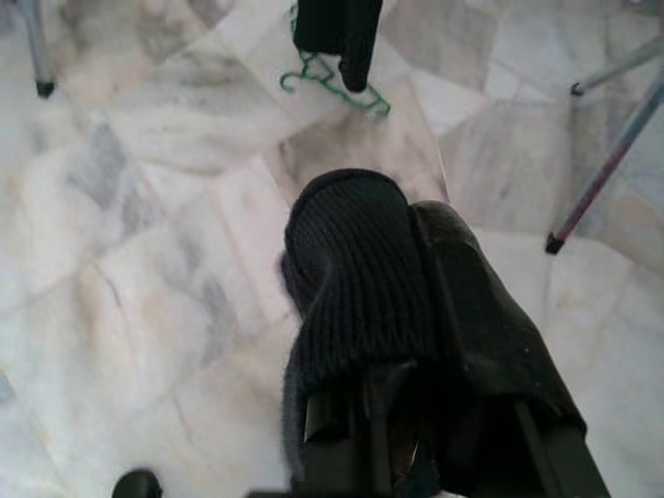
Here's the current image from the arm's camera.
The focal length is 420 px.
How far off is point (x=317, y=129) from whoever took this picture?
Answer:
It's 34.1 inches away.
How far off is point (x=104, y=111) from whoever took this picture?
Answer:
It's 33.9 inches away.
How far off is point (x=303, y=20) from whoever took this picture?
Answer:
It's 26.3 inches away.
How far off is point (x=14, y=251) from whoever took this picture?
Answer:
It's 29.3 inches away.
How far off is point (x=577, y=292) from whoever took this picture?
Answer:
It's 30.3 inches away.
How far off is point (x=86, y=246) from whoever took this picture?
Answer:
It's 29.6 inches away.
